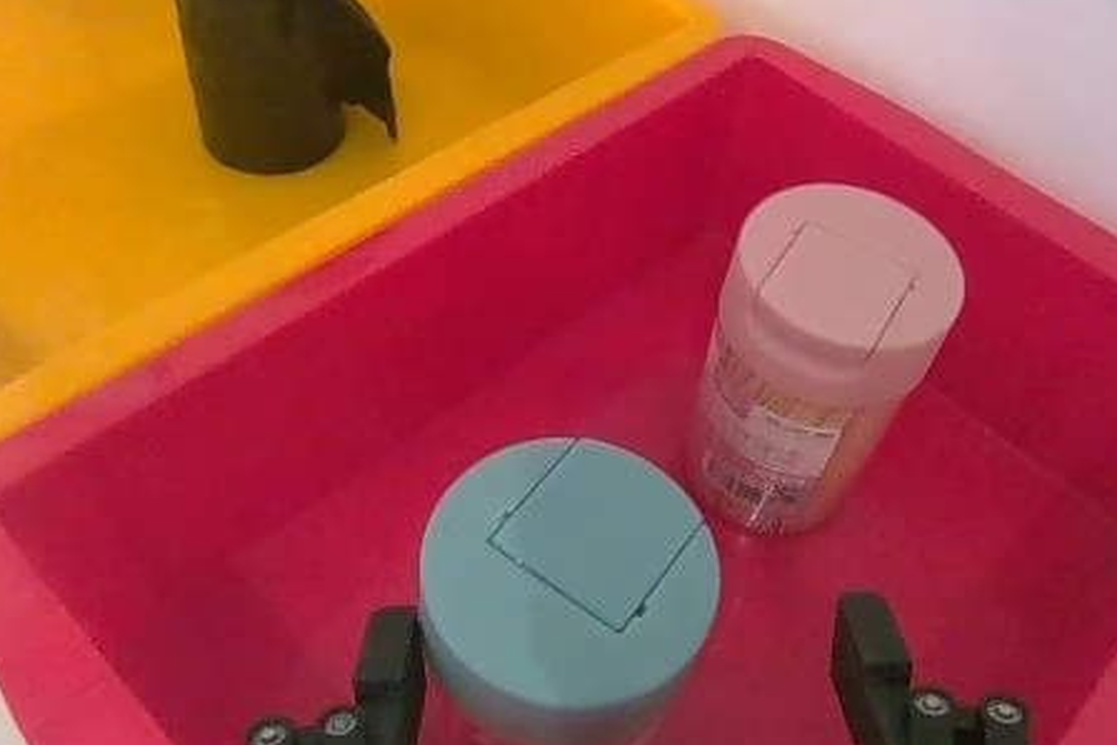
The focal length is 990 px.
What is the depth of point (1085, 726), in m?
0.166
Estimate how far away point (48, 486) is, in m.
0.180
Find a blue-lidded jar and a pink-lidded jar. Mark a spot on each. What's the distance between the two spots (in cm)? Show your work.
Blue-lidded jar: at (565, 596), depth ≈ 15.0 cm
Pink-lidded jar: at (823, 353), depth ≈ 19.9 cm
Offset across the image ≈ 6.5 cm
Depth offset = 19.9 − 15.0 = 4.9 cm
Straight-line distance = √(offset across the image² + depth offset²) = √(6.5² + 4.9²) = 8.1 cm
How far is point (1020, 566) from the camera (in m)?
0.258
